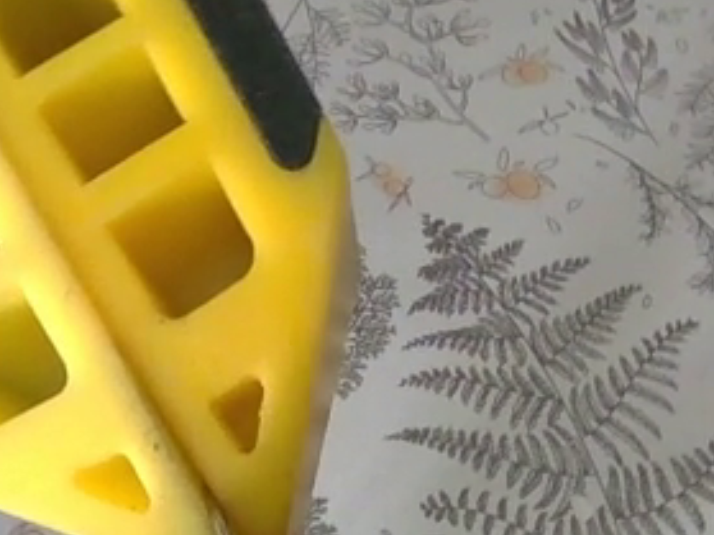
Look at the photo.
is the spot at pixel [203, 154] behind the spot at pixel [482, 1] depth-wise
[1] Yes [2] No
[2] No
How far does the spot at pixel [612, 185] lie from the point of view of this shot?
[1] 34.2 cm [2] 18.5 cm [3] 63.4 cm
[1] 34.2 cm
Does the spot at pixel [474, 513] lie farther from the camera than the spot at pixel [269, 451]?
[1] Yes [2] No
[1] Yes
Quick one: the spot at pixel [658, 241] or the spot at pixel [333, 497], which is farther out from the camera?
[1] the spot at pixel [658, 241] [2] the spot at pixel [333, 497]
[1] the spot at pixel [658, 241]
